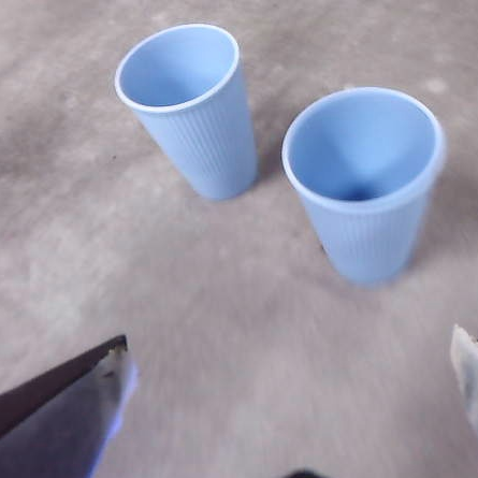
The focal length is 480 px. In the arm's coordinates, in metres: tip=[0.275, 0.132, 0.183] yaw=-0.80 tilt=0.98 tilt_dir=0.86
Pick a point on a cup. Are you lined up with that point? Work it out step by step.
Cup: pixel (178, 80)
Spot straight below the gripper: (328, 473)
Gap right in the picture: about -0.097 m
Gap up in the picture: about 0.248 m
Picture right, in the arm's axes = (cos(yaw), sin(yaw)) = (cos(-0.80), sin(-0.80)) = (0.697, -0.717)
Picture up, in the arm's axes = (-sin(yaw), cos(yaw)) = (0.717, 0.697)
Move = gap right * picture right + gap up * picture up = -0.097 * (0.697, -0.717) + 0.248 * (0.717, 0.697) = (0.110, 0.242) m
Target = tip + move = (0.275, 0.132) + (0.110, 0.242) = (0.385, 0.374) m
Distance to move = sqrt(0.110^2 + 0.242^2) = 0.266 m
Lined up (within 0.02 m)? 0.266 >= 0.02, so no
